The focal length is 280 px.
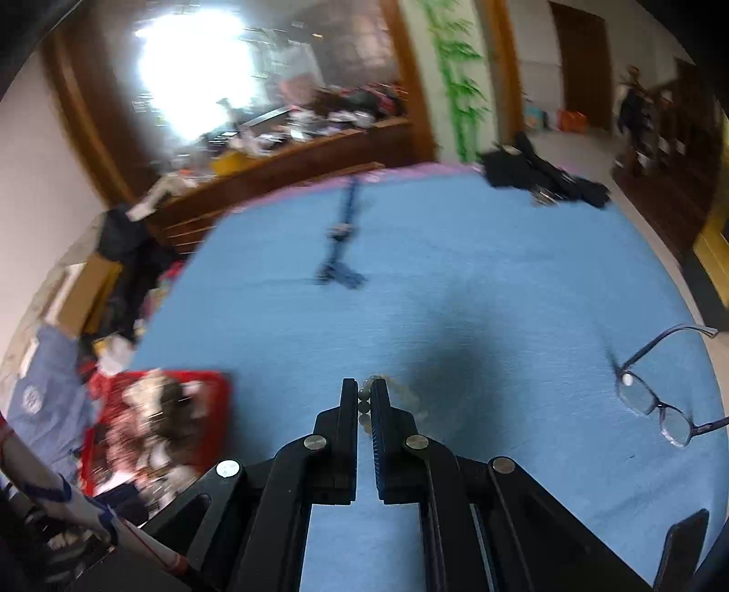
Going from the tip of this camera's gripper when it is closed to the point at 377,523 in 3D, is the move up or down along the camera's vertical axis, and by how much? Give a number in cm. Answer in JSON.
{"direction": "down", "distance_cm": 13.0}

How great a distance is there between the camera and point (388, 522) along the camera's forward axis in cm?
17.7

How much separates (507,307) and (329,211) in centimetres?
36.3

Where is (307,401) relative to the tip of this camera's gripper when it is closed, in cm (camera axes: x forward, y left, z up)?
(13.9, 5.4, -5.0)

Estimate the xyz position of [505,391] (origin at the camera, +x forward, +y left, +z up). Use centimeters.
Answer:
(22.1, -13.0, -6.9)

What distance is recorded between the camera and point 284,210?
0.563 meters

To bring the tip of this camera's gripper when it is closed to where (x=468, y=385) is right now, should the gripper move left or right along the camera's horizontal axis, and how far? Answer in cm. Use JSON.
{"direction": "right", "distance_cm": 9.8}

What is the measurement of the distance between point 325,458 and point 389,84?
33.69 inches

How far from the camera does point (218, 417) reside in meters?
0.257

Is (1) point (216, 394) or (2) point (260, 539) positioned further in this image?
(1) point (216, 394)

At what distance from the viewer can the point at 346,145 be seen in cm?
63.6

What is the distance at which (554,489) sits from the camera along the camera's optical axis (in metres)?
0.150

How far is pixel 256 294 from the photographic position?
0.401m

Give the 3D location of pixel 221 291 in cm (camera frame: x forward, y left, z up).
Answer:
(43.6, 23.6, 4.0)

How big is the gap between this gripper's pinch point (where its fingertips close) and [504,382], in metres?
0.164

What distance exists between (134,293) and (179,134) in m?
0.692

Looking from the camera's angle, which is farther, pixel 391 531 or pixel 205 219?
pixel 205 219

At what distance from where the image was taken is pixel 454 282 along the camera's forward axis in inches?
12.49

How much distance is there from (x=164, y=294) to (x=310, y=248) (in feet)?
2.955

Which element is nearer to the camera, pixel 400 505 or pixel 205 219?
pixel 400 505

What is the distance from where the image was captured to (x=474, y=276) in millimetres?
314

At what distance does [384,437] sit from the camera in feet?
0.280

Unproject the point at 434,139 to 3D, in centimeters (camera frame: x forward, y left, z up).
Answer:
(61.8, -19.8, 46.6)

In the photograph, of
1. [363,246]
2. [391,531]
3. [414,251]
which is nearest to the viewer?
[391,531]

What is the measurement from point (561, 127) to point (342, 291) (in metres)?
4.326

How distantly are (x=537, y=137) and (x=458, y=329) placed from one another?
360.7cm

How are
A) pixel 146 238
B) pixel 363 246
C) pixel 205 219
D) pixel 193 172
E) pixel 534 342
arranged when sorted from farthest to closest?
1. pixel 146 238
2. pixel 205 219
3. pixel 193 172
4. pixel 363 246
5. pixel 534 342
